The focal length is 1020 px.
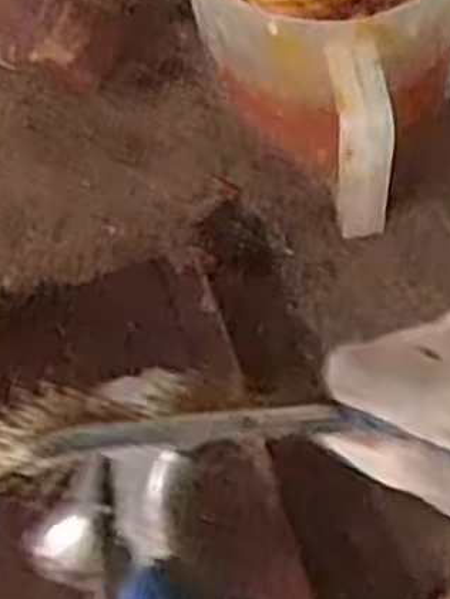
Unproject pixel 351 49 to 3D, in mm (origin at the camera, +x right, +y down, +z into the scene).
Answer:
(50, -99, 391)

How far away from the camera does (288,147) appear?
505mm

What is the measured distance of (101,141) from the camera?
622 mm

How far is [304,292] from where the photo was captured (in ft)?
1.885

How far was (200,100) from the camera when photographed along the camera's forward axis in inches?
24.40

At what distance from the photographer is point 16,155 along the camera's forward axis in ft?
2.055

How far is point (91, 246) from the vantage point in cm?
60.0

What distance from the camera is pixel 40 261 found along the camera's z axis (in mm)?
603

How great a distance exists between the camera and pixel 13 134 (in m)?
0.632

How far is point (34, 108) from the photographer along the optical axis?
25.02 inches
